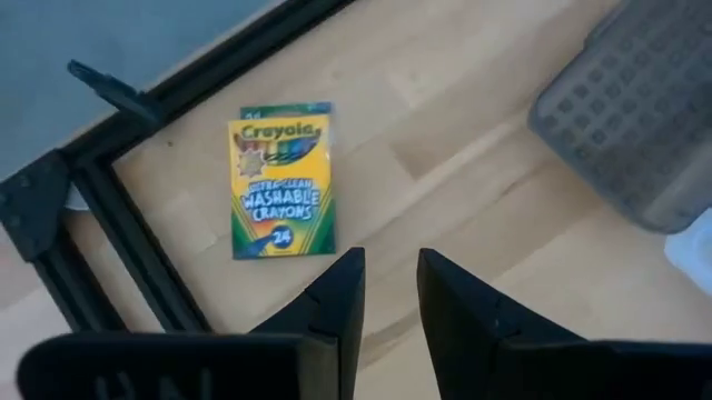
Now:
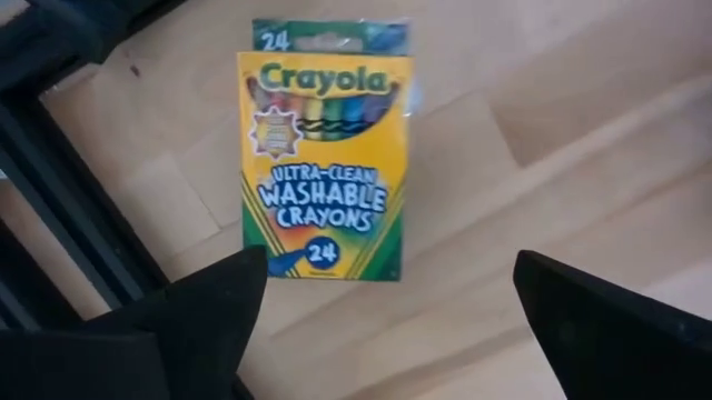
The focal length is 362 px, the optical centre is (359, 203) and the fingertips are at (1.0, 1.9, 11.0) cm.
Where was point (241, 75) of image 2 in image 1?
[231, 133]
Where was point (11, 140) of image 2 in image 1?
[95, 187]
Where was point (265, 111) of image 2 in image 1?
[244, 152]
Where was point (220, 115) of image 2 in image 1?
[220, 164]
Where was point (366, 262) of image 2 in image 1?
[311, 241]
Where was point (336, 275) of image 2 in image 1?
[292, 252]
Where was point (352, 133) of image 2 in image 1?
[295, 159]
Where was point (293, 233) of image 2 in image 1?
[263, 225]
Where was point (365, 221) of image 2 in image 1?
[308, 212]
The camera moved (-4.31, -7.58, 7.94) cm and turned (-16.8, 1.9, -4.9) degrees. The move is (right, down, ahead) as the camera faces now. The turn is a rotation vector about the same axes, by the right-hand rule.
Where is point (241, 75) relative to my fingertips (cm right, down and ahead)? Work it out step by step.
Same point in image 1: (231, 133)
Lens distortion: small
Without the rotation = (231, 133) rotated by (16.8, -1.9, 4.9) degrees = (214, -2)
Parallax in y = -2 - 75 = -77 px
Pixels from centre = -2 - 203 = -205 px
Depth = (focal length · move down - pixels from centre · move ahead) / parallax = (362 · (-7.58) - (-205) · 7.94) / (-77) = (-2743.96 - (-1627.7)) / (-77) = -1116.26 / (-77) = 14.5 cm
Right of the camera = (x - centre x) · depth / focal length = (241 - 359) · 14.5 / 362 = -4.7 cm
Down from the camera = (y - centre y) · depth / focal length = (75 - 203) · 14.5 / 362 = -5.1 cm
From the fingertips = (right, down, depth) - fingertips = (-4.7, -5.1, 14.5) - (1.0, 1.9, 11.0) = (-5.7, -7.0, 3.5) cm
Is that point where the fingertips would close? no
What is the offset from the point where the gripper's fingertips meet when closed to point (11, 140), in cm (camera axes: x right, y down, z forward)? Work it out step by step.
Same point in image 1: (95, 187)
Lens distortion: small
Without the rotation = (95, 187) rotated by (16.8, -1.9, 4.9) degrees = (64, 48)
Parallax in y = 48 - 140 = -92 px
Pixels from centre = 48 - 203 = -155 px
Depth = (focal length · move down - pixels from centre · move ahead) / parallax = (362 · (-7.58) - (-155) · 7.94) / (-92) = (-2743.96 - (-1230.7)) / (-92) = -1513.26 / (-92) = 16.4 cm
Right of the camera ≈ -16.0 cm
Down from the camera ≈ -2.9 cm
From the fingertips = (right, down, depth) - fingertips = (-16.0, -2.9, 16.4) - (1.0, 1.9, 11.0) = (-17.0, -4.8, 5.4) cm
Is that point where the fingertips would close? no
